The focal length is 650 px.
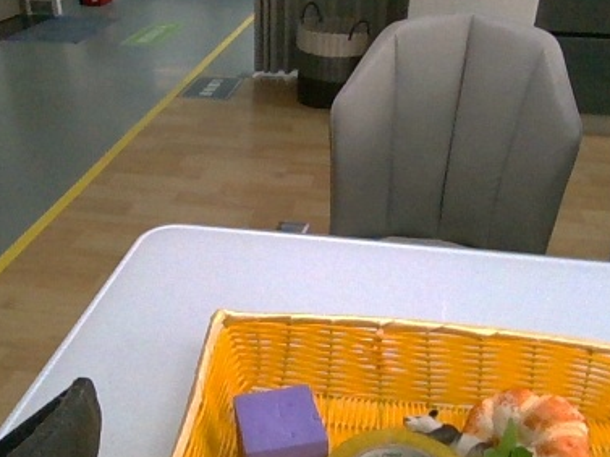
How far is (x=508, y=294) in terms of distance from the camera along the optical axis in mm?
744

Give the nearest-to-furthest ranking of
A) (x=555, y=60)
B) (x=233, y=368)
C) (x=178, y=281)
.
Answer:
(x=233, y=368)
(x=178, y=281)
(x=555, y=60)

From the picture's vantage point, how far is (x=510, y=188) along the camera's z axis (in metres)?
1.112

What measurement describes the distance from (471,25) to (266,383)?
0.761 meters

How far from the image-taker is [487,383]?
0.550 metres

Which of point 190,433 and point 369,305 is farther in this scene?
point 369,305

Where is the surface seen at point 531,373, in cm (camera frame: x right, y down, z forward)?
(19.3, 12.4, 54.6)

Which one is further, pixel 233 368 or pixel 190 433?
pixel 233 368

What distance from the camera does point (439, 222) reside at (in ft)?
3.904

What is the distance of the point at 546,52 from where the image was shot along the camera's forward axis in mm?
1035

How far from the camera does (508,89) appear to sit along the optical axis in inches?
42.12

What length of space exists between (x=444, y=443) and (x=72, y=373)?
0.355 m

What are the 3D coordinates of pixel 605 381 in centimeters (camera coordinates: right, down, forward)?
(25.5, 13.0, 54.1)

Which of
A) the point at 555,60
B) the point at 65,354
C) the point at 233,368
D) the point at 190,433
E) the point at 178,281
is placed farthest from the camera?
the point at 555,60

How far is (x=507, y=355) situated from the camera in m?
0.546

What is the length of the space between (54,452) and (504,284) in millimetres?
732

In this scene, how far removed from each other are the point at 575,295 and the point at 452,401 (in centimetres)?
27.3

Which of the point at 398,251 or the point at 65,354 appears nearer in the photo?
the point at 65,354

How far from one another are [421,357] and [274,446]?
0.174 metres

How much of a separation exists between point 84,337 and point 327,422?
0.930 ft

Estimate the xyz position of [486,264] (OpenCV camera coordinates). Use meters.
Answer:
(0.224, 0.046, 0.803)

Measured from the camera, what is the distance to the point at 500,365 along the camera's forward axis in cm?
54.7

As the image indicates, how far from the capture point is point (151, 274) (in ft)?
2.534
